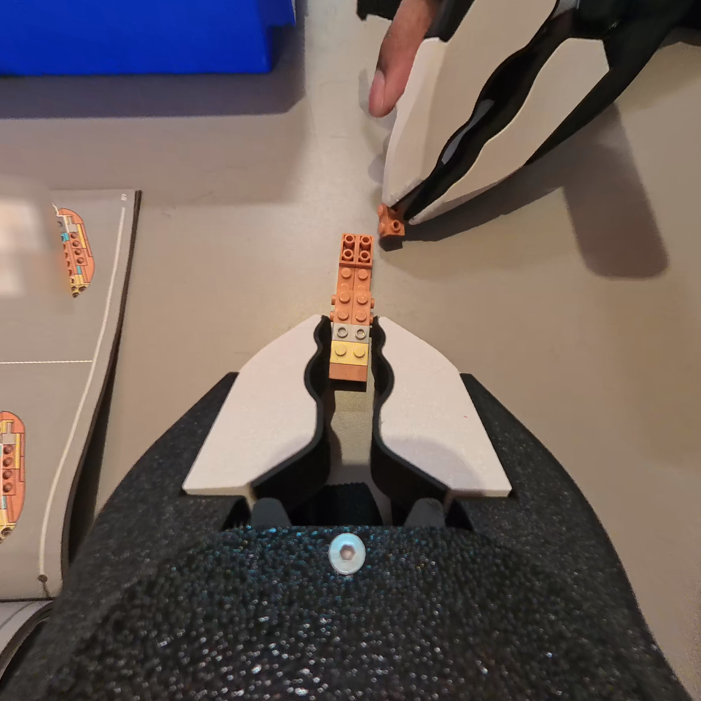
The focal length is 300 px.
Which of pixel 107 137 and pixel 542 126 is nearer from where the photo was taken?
pixel 542 126

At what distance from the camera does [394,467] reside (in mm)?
68

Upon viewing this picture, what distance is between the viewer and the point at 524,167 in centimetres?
17.1

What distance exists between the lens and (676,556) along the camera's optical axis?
0.129 meters

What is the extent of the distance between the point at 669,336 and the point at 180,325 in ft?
0.792

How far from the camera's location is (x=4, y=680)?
0.334ft

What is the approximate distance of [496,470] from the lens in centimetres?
6.6

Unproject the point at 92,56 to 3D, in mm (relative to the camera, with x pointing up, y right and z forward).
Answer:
(165, -145, 169)

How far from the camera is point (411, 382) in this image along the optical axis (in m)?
0.090

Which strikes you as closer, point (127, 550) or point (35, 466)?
point (127, 550)

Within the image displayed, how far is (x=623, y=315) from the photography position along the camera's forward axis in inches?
5.99

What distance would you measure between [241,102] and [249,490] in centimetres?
21.5

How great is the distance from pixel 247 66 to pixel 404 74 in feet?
0.370

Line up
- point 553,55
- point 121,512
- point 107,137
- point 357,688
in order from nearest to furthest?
point 357,688 → point 121,512 → point 553,55 → point 107,137

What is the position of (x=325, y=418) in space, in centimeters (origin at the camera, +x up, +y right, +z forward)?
(-3.2, -1.1, 14.0)

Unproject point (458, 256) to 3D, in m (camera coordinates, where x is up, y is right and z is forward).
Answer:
(0.049, 0.056, 0.159)

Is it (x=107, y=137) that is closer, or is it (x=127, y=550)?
(x=127, y=550)

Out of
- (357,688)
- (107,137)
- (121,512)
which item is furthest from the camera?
(107,137)

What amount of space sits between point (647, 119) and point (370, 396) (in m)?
0.233

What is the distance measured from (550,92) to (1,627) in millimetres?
275

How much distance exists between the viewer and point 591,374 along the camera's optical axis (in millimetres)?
146

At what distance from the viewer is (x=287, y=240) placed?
0.160 metres

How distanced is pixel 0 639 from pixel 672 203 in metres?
0.344
